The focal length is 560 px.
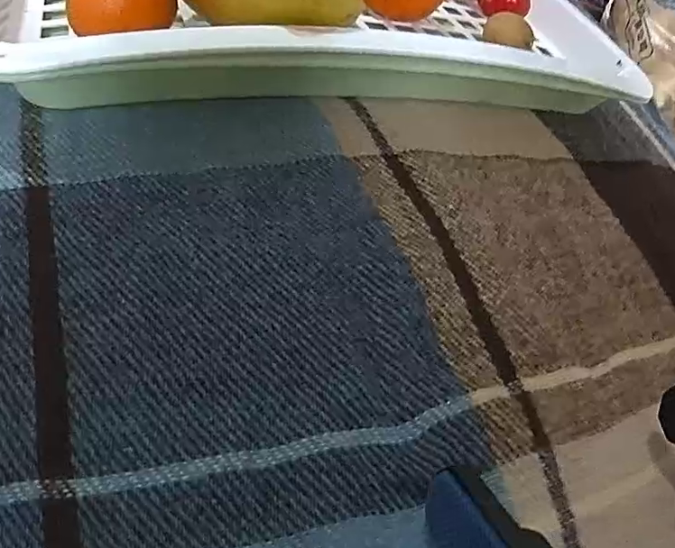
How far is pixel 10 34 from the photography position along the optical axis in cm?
17.1

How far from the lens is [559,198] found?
0.212 m

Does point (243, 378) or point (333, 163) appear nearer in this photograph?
point (243, 378)

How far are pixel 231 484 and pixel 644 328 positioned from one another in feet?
0.513

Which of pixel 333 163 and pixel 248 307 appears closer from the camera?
pixel 248 307

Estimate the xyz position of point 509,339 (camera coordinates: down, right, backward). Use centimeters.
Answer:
(1.8, 5.2, -15.8)

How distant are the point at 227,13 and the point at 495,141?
118 mm

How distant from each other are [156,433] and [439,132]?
157mm

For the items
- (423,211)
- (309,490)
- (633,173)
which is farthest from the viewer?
(633,173)

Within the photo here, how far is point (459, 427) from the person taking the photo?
0.445 ft

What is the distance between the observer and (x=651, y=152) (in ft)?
0.902

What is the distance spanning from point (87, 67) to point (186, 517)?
0.404ft

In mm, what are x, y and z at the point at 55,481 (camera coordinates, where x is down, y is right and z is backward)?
(44, -58, -100)

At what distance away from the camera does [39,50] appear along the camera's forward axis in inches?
5.29

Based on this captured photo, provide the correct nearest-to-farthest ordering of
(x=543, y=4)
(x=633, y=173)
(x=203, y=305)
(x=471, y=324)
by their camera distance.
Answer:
(x=203, y=305) → (x=471, y=324) → (x=633, y=173) → (x=543, y=4)

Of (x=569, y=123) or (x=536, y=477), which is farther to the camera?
(x=569, y=123)

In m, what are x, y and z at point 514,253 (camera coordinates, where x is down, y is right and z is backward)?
(-0.007, 0.061, -0.182)

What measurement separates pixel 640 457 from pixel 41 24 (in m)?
0.265

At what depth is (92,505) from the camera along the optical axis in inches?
3.91

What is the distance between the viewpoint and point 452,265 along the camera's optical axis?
170 millimetres

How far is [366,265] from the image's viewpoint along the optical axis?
0.160 m

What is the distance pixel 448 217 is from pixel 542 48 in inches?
6.87

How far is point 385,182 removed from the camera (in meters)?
0.185
